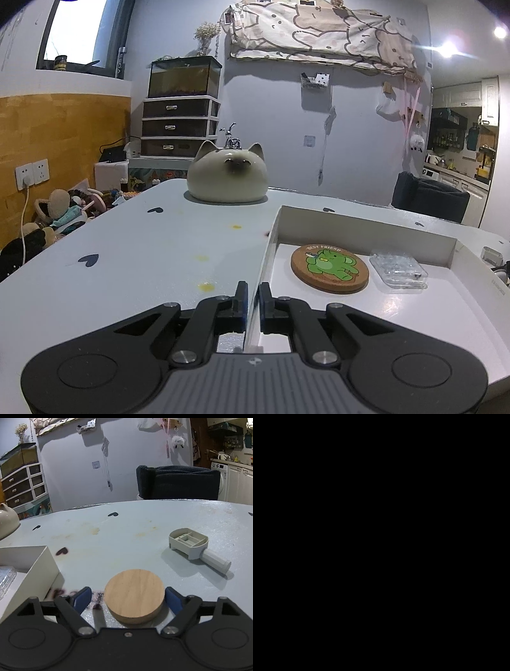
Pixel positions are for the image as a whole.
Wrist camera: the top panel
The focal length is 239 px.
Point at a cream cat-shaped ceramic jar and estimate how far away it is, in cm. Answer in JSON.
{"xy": [227, 174], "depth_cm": 45.3}
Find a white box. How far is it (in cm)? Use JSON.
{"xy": [366, 230], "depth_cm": 32.0}
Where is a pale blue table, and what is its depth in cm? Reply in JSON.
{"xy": [127, 242], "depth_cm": 29.6}
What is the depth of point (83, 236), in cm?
29.2
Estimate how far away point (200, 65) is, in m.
0.850
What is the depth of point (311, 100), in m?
1.028
